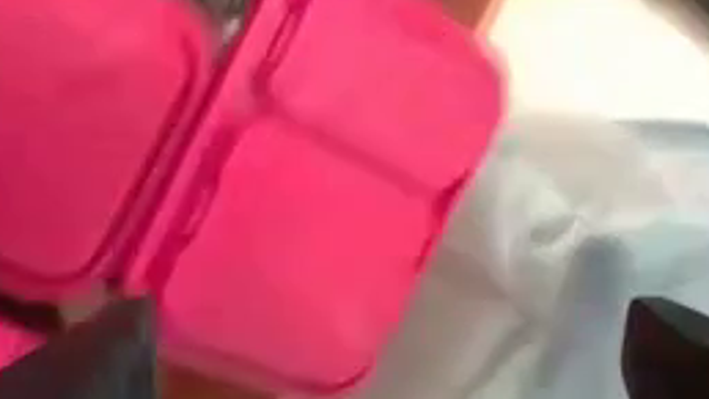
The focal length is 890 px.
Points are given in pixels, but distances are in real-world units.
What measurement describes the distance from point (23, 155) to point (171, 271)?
2.7 centimetres

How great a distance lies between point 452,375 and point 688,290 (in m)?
0.05

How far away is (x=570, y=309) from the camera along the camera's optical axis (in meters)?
0.18

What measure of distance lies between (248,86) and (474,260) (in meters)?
0.09

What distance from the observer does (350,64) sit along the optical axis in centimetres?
13.4

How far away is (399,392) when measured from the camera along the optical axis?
0.20 metres

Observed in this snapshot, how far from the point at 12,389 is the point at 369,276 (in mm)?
74

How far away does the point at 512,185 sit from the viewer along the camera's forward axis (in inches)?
8.08

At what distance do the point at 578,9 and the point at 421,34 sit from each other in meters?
0.09

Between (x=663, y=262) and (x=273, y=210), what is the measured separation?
8.6cm

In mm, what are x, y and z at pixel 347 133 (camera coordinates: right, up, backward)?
(-1, 10, -136)

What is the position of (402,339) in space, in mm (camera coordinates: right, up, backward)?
(11, -32, -202)

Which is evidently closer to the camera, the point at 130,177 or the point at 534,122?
the point at 130,177

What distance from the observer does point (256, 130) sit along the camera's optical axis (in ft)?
0.42

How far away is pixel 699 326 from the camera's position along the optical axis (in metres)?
0.10

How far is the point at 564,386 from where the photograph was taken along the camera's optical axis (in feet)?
0.57

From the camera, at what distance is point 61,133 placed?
0.378 feet

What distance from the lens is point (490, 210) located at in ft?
0.67

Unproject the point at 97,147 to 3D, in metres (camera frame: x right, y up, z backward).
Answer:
(-0.034, 0.007, -0.118)
